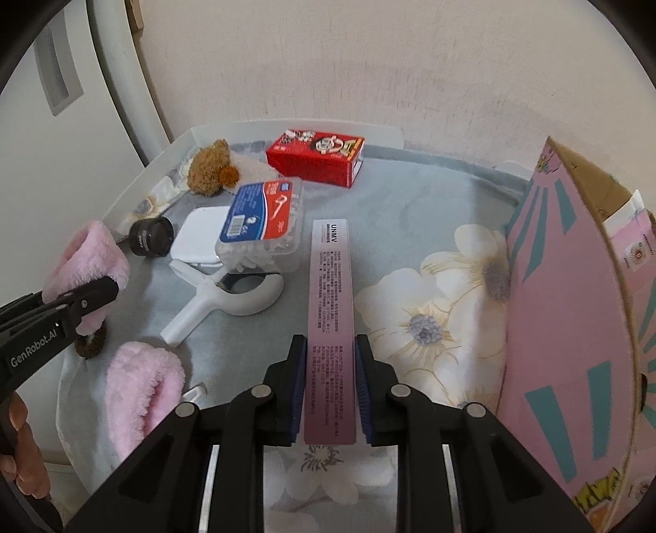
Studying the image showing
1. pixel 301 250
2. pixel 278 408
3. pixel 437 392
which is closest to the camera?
pixel 278 408

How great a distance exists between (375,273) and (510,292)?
4.07 inches

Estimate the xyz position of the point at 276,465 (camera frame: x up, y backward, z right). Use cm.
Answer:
(-11.1, -11.4, -3.0)

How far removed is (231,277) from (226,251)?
0.024 m

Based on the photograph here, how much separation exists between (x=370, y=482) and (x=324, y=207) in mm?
198

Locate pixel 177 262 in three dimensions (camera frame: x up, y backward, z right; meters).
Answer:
(0.010, -0.165, -0.113)

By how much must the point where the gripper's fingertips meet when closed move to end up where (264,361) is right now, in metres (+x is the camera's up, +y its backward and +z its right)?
(-0.016, -0.016, -0.040)

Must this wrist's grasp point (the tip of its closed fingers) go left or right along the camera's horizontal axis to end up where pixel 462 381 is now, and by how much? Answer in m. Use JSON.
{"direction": "right", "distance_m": 0.081}

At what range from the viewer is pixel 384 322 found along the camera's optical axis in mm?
150

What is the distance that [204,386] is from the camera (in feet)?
0.454

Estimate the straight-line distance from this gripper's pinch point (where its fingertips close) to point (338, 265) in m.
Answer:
0.043

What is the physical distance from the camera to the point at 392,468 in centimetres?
10.7

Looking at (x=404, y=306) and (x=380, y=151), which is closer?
(x=404, y=306)

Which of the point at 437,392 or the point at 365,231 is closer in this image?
the point at 437,392

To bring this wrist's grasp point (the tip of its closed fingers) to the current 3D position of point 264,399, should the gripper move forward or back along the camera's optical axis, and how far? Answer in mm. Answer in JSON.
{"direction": "back", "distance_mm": 58}

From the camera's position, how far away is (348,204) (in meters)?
0.199

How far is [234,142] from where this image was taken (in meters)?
0.249

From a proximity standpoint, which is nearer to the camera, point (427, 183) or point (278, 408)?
point (278, 408)

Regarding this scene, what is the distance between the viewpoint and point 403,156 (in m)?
0.222

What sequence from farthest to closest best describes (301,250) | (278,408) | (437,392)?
(301,250), (437,392), (278,408)

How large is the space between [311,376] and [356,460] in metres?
0.064

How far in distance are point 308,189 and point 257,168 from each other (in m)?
0.049

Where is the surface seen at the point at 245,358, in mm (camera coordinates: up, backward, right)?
(-52, -147, -51)

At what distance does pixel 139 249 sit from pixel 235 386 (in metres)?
0.140

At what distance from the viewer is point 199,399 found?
0.134 meters

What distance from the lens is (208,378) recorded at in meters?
0.141

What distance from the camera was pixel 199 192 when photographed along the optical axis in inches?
8.16
